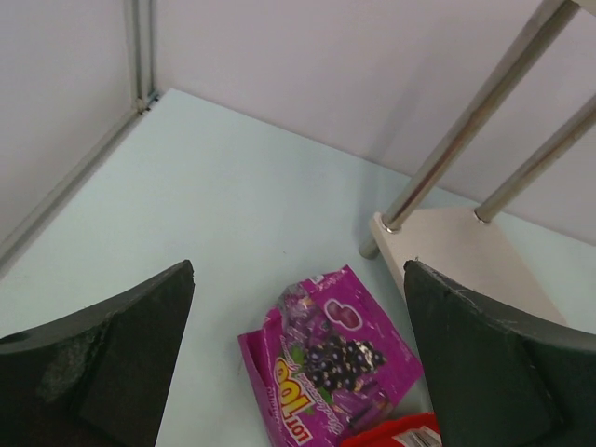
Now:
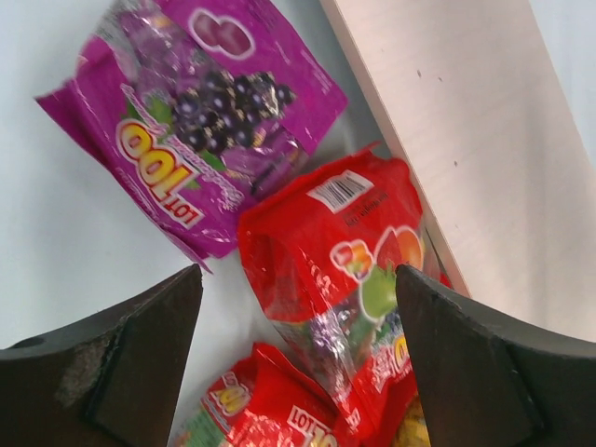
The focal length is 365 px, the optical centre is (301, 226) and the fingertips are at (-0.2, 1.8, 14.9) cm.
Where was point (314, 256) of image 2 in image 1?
out of view
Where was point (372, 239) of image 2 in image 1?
out of view
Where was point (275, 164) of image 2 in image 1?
[368, 408]
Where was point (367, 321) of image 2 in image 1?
out of view
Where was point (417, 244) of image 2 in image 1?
out of view
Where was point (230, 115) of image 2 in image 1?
[341, 366]
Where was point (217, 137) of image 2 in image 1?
[331, 379]
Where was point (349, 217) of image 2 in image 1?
out of view
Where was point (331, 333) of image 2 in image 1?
out of view
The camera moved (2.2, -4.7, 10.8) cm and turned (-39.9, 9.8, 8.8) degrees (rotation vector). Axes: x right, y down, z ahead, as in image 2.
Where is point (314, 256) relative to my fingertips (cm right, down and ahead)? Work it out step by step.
In image 1: out of view, so can't triangulate
Depth by eye: about 20.6 cm
Right of the camera = (x - centre x) * depth / focal length = (314 - 301) * 20.6 / 365 = 0.7 cm
Down from the camera = (y - centre y) * depth / focal length = (256 - 226) * 20.6 / 365 = 1.7 cm
Offset = (right, down, depth) - fingertips = (0.7, 1.7, 20.6) - (-0.2, 1.8, 14.9) = (0.9, -0.1, 5.7) cm
If I closed now, would that point be between the fingertips? no
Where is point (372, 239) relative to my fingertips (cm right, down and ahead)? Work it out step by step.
In image 1: out of view, so can't triangulate
Depth by eye: about 22.8 cm
Right of the camera = (x - centre x) * depth / focal length = (372 - 301) * 22.8 / 365 = 4.4 cm
Down from the camera = (y - centre y) * depth / focal length = (239 - 226) * 22.8 / 365 = 0.8 cm
Offset = (right, down, depth) - fingertips = (4.4, 0.8, 22.8) - (-0.2, 1.8, 14.9) = (4.6, -1.0, 7.9) cm
If I closed now, would that point be between the fingertips? no
